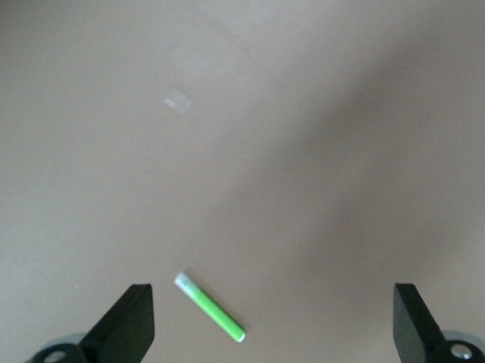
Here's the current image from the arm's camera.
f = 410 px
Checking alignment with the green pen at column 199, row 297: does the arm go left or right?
Left.
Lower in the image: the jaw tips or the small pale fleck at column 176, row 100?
The jaw tips.
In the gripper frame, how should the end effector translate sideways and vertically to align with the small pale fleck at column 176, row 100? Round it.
14 centimeters left, then 8 centimeters up.
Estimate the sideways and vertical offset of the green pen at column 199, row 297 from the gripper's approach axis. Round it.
13 centimeters left, then 19 centimeters down.
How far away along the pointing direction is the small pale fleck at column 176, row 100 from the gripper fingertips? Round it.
33 centimeters.
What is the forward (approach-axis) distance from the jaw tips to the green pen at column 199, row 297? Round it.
38 centimeters.
